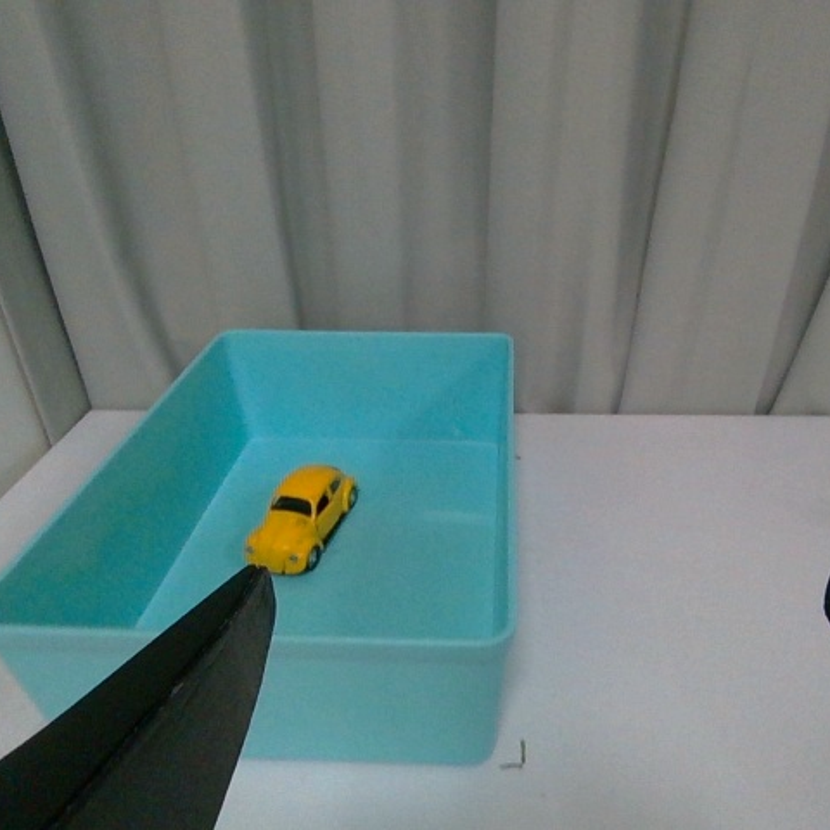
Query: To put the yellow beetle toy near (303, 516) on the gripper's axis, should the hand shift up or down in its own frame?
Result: It's down in the gripper's frame.
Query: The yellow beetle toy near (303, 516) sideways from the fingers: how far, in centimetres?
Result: Around 12.4 centimetres to the left.
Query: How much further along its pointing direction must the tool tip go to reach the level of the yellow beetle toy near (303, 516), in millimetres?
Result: Estimated 287 millimetres.
